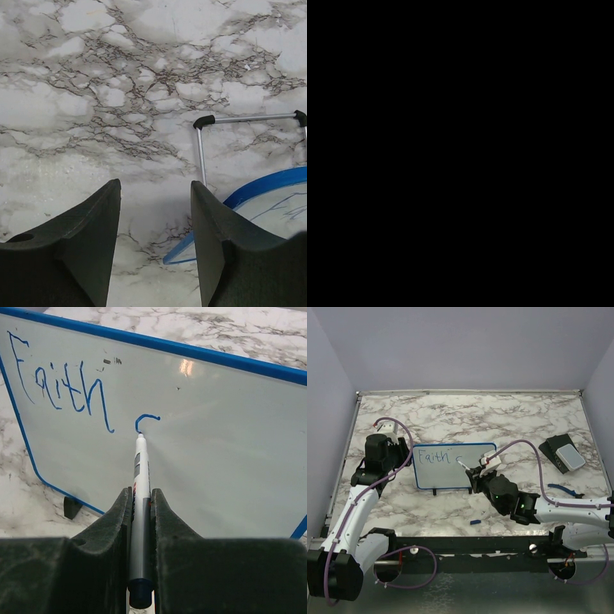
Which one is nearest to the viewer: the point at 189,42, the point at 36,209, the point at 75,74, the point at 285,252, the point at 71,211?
the point at 285,252

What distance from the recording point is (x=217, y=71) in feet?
1.085

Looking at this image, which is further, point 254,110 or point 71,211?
point 254,110

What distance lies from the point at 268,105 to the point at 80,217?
1.011ft

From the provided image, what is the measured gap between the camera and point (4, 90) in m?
0.282

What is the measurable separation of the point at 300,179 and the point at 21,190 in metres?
0.256

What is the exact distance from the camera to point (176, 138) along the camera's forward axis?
31.1cm

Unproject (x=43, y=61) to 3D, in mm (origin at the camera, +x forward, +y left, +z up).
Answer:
(293, 115, 97)

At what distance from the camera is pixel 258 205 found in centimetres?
12.1

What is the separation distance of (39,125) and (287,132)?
0.956ft

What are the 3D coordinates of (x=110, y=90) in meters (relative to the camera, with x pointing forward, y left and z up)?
(0.303, 0.047, 0.069)

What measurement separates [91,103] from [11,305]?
0.854 ft

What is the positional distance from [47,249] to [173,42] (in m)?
0.307

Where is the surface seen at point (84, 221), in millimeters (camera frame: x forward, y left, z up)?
(91, 23, -22)

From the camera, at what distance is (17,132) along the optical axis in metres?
0.280

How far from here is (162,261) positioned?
0.932 ft

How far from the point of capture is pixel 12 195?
0.895 ft

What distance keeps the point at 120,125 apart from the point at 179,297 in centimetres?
19.5

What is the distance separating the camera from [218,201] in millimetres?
109

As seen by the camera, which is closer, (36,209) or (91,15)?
(36,209)

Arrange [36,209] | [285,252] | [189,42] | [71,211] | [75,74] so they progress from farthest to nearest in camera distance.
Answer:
[189,42]
[75,74]
[36,209]
[71,211]
[285,252]

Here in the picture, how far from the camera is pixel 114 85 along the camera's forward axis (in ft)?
0.998

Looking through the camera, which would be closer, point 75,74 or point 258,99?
point 75,74
